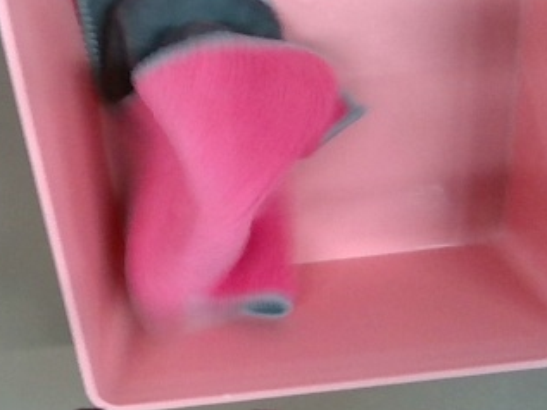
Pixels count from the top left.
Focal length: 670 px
In this picture, how far from the camera is the surface at (501, 92)?
(a) 59.4 centimeters (b) 36.0 centimeters
(b)

is the camera less than 20 centimeters away from the surface at (509, 186)
(a) No (b) Yes
(a)

Give the depth of the surface at (19, 30) relative to the camera.
(a) 51.1 centimeters (b) 34.4 centimeters (c) 23.1 centimeters
(c)

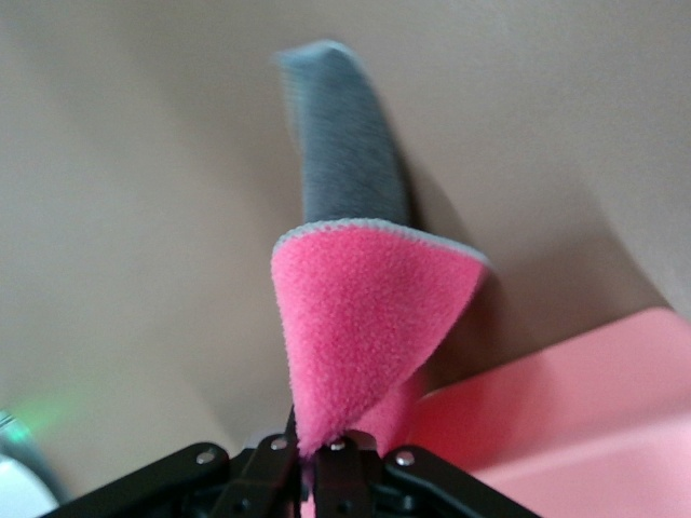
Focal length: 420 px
In this picture, how far from the camera is the surface at (288, 406)?
(a) 9.8 centimeters (b) 18.0 centimeters (c) 33.3 centimeters (d) 5.3 centimeters
(c)

is the camera less than 12 centimeters away from the surface at (610, 310)
(a) No (b) Yes
(a)

Give the depth of the surface at (583, 146) relative to the camera.
(a) 21.4 centimeters (b) 10.3 centimeters (c) 44.7 centimeters (d) 93.2 centimeters
(a)

